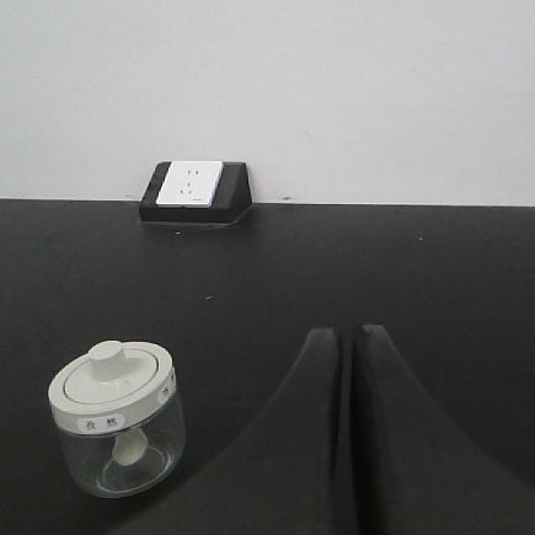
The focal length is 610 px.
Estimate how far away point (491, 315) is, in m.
0.620
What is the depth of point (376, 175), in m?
0.925
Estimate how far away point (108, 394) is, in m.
0.393
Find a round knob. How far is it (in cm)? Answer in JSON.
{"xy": [106, 356], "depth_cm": 40.1}
